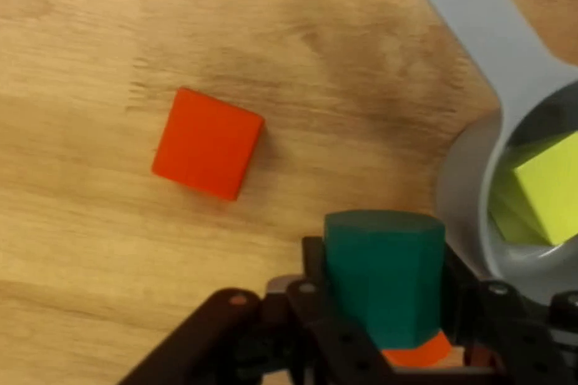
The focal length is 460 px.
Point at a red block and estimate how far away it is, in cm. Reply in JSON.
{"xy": [208, 145], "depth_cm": 16.3}
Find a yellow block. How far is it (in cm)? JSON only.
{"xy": [565, 186], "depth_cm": 16.7}
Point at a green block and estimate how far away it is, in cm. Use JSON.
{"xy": [384, 289], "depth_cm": 13.5}
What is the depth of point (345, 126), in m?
0.194
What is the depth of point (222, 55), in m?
0.187
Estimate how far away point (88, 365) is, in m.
0.201
